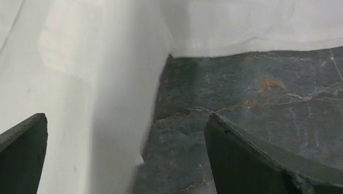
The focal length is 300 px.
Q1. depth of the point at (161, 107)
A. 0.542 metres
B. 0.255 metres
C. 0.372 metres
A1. B

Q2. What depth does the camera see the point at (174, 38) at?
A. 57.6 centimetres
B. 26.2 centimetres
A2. B

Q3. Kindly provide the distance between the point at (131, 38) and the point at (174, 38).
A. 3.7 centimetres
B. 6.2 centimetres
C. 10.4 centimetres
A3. A

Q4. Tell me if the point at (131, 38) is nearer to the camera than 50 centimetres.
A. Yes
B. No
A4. A

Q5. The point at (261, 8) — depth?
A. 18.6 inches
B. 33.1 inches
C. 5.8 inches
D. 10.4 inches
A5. D

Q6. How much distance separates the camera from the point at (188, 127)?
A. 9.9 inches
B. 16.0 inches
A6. A

